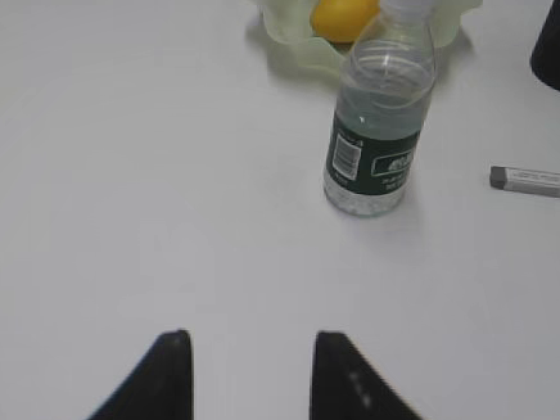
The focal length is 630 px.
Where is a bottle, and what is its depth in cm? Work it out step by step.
Position in the image: (388, 73)
Endpoints: (342, 80), (430, 99)
Size in pixels = √((430 - 342)² + (99 - 80)²) = 90 px
True size ≈ 5.5 cm
Depth = focal length · true size / size in pixels = 630 · 5.5 / 90 = 38.5 cm
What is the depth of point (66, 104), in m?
0.538
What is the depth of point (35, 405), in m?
0.362
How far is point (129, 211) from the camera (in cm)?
45.9
